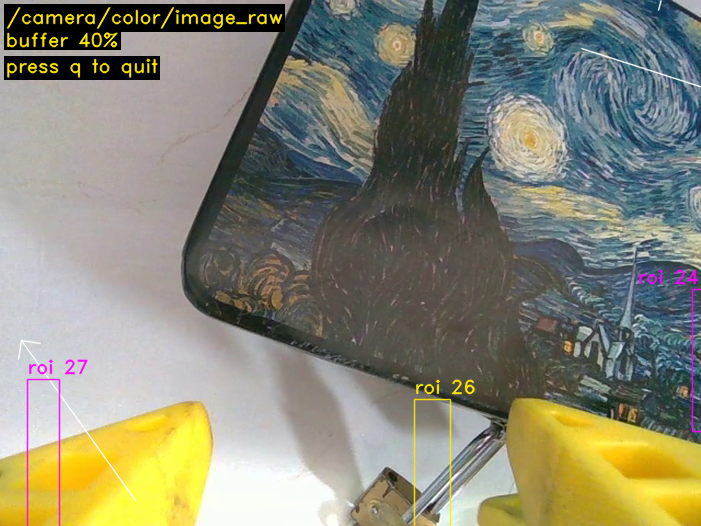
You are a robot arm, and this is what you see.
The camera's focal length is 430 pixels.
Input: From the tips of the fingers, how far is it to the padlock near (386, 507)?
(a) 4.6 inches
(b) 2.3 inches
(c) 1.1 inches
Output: a
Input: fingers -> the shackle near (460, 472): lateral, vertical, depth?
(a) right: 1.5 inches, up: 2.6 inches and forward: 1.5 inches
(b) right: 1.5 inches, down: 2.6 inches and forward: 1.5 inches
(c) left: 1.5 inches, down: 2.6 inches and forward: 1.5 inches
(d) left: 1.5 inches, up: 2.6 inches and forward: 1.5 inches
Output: b
